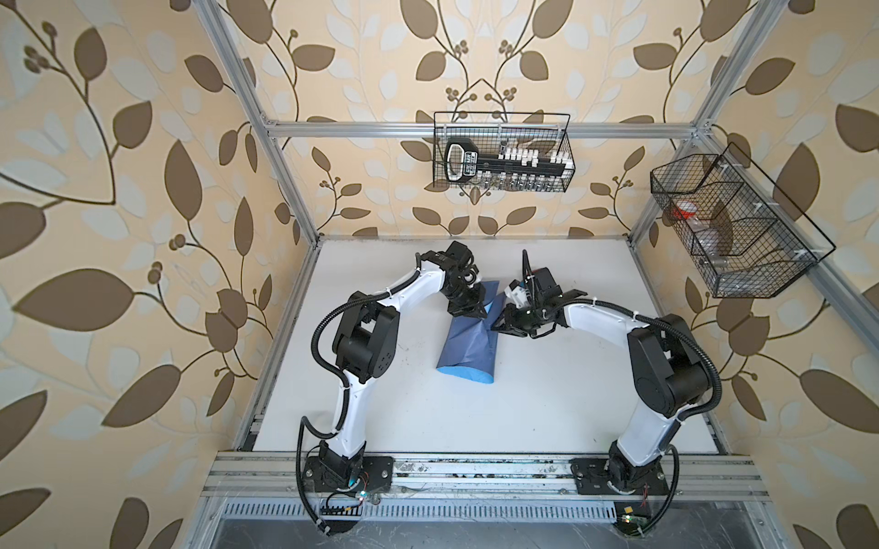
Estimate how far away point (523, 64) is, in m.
0.823
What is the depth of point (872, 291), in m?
0.558
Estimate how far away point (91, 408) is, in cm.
52.1
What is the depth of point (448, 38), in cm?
78.4
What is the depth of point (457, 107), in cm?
90.2
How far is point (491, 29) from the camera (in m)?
0.767
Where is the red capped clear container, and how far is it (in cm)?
(685, 209), 82.0 cm
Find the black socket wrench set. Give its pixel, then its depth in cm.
(512, 169), 84.7 cm
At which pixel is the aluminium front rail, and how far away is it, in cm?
(232, 476), 76.4 cm
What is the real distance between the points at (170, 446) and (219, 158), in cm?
61.5
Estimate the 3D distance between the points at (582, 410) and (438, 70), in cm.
92.0
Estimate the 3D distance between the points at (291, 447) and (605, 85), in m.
1.165
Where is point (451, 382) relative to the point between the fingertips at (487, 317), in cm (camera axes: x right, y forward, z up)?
-9.8, -3.4, -16.7
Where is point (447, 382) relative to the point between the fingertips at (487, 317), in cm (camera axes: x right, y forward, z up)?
-11.0, -3.3, -16.7
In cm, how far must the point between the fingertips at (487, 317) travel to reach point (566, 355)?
23.6
